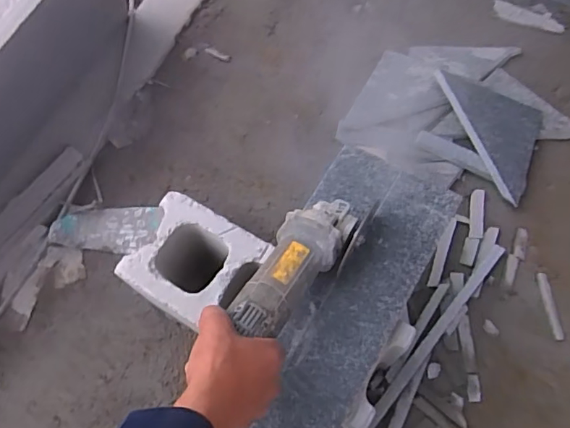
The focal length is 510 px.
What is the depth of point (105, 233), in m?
0.907
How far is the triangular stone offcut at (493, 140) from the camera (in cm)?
92.0
